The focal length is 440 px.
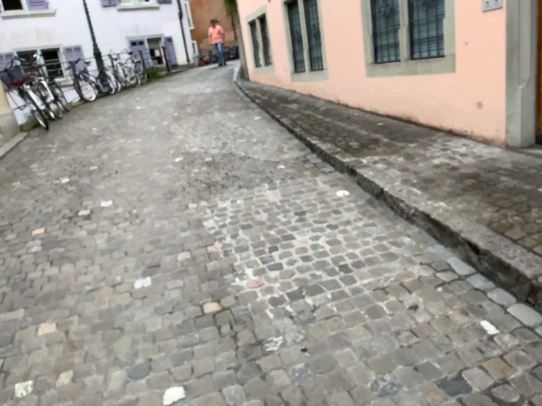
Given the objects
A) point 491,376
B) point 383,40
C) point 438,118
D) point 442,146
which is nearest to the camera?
point 491,376

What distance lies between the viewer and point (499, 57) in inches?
137

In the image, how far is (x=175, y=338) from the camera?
212 cm

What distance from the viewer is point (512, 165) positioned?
3.44 m

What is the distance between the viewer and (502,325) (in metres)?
1.98

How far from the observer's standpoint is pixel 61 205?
3.92 meters

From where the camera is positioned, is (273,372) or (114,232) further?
(114,232)

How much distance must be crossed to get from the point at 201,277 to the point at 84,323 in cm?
67

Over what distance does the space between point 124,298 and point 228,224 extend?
99 centimetres

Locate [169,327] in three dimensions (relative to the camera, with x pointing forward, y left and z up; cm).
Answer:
(220, 48, -62)

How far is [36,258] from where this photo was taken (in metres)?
3.05

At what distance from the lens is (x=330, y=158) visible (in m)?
4.33

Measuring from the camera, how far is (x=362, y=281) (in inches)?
94.3

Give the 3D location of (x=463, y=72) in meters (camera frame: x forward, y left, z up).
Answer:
(3.89, -1.73, 1.16)

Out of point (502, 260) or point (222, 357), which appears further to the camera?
point (502, 260)

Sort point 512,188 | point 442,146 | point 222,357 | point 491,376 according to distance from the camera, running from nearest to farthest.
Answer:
point 491,376
point 222,357
point 512,188
point 442,146

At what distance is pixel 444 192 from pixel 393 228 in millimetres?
456

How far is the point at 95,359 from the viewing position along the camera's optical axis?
2.04 meters

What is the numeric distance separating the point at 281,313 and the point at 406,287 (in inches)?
26.4

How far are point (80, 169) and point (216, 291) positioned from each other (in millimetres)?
3119

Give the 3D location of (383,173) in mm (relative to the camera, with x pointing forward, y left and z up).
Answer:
(3500, -925, 236)

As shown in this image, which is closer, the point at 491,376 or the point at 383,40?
the point at 491,376

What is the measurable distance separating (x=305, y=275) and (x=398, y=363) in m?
0.79
